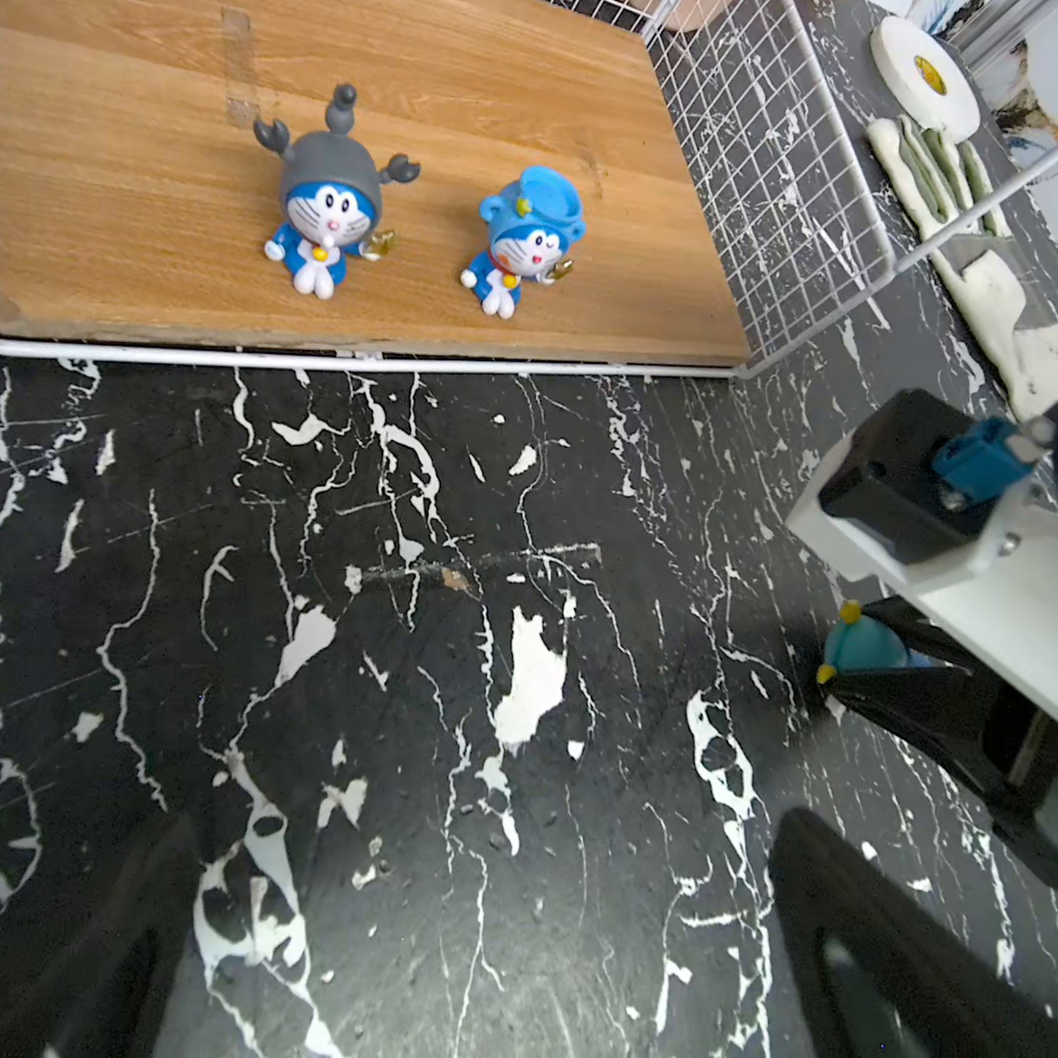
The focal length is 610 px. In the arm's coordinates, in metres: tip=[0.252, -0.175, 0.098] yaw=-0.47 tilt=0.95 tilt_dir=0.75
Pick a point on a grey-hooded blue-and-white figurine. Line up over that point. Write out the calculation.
Grey-hooded blue-and-white figurine: at (333, 183)
Going straight down, the gripper lands at: (346, 814)
Error right in the image ≈ -0.032 m
Error up in the image ≈ 0.149 m
Image right, in the arm's axes = (cos(yaw), sin(yaw)) = (cos(-0.47), sin(-0.47)) = (0.892, -0.453)
Image up, in the arm's axes = (-sin(yaw), cos(yaw)) = (0.453, 0.892)
Move = error right · image right + error up · image up = -0.032 · (0.892, -0.453) + 0.149 · (0.453, 0.892) = (0.039, 0.147) m
New position = tip + move = (0.252, -0.175) + (0.039, 0.147) = (0.291, -0.028) m
Distance to move = √(0.039² + 0.147²) = 0.152 m
Already lined up (within 0.02 m)? 0.152 ≥ 0.02, so no
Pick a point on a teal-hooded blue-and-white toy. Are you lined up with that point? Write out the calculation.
Teal-hooded blue-and-white toy: at (534, 221)
Going straight down, the gripper lands at: (346, 814)
Error right in the image ≈ 0.030 m
Error up in the image ≈ 0.161 m
Image right, in the arm's axes = (cos(yaw), sin(yaw)) = (cos(-0.47), sin(-0.47)) = (0.892, -0.453)
Image up, in the arm's axes = (-sin(yaw), cos(yaw)) = (0.453, 0.892)
Move = error right · image right + error up · image up = 0.030 · (0.892, -0.453) + 0.161 · (0.453, 0.892) = (0.100, 0.130) m
New position = tip + move = (0.252, -0.175) + (0.100, 0.130) = (0.352, -0.045) m
Distance to move = √(0.100² + 0.130²) = 0.164 m
Lined up (within 0.02 m)? 0.164 ≥ 0.02, so no
